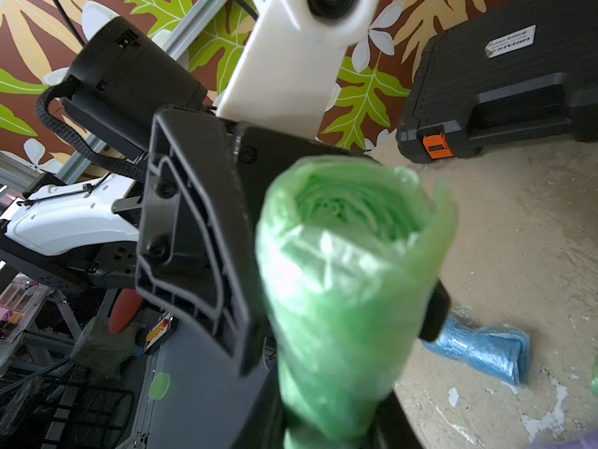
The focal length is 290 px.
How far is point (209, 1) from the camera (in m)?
0.46
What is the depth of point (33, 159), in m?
0.53
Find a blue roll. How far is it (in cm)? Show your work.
Pixel: (493, 348)
Endpoints: (471, 366), (487, 327)
Apparent size = √((487 - 471)² + (366 - 327)²) = 42 px
Actual size ≈ 4.2 cm
Depth = focal length · actual size / apparent size = 290 · 4.2 / 42 = 29.0 cm
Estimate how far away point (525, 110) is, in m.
0.40
